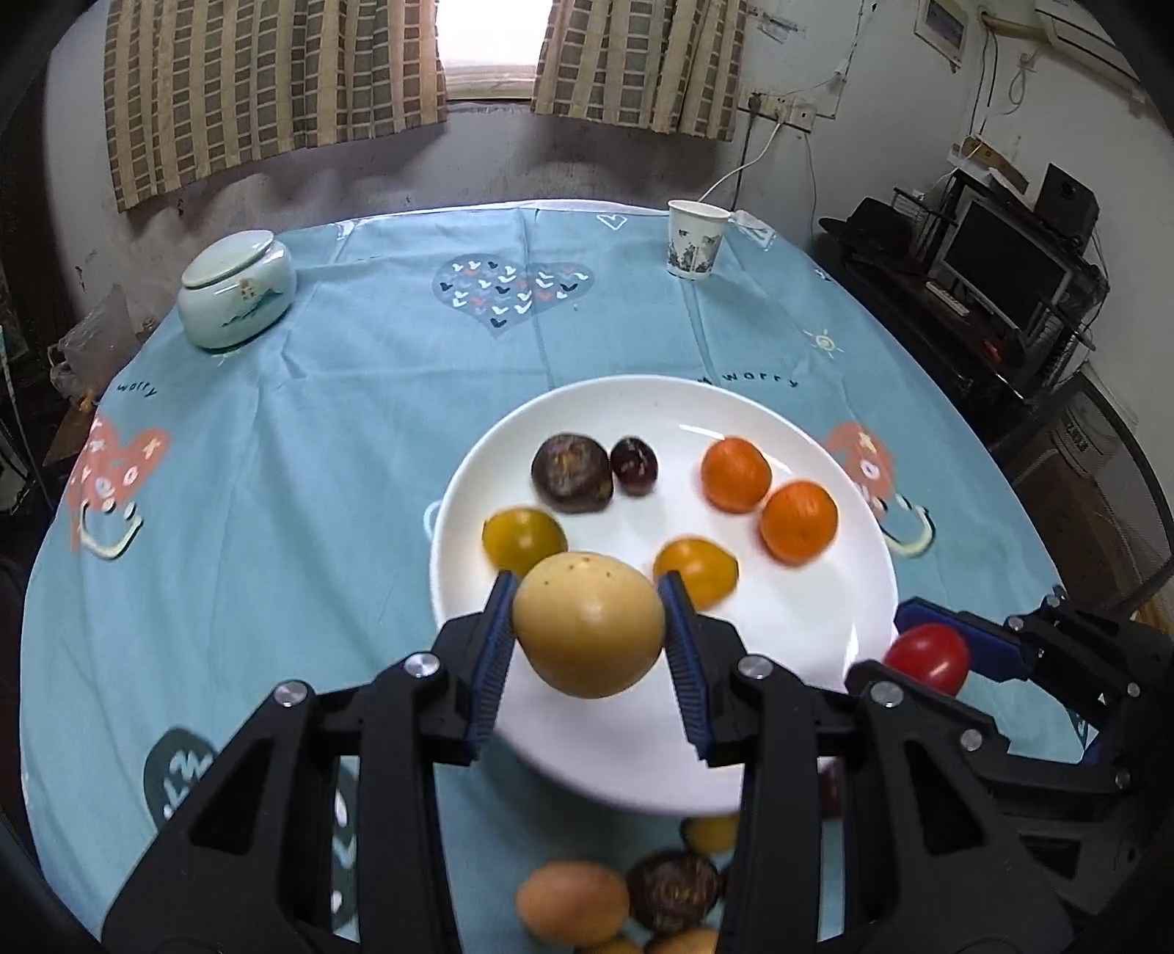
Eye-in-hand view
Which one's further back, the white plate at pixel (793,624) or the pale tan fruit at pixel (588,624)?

white plate

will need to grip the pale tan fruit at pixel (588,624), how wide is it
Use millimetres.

36

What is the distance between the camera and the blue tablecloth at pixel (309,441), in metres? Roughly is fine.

0.27

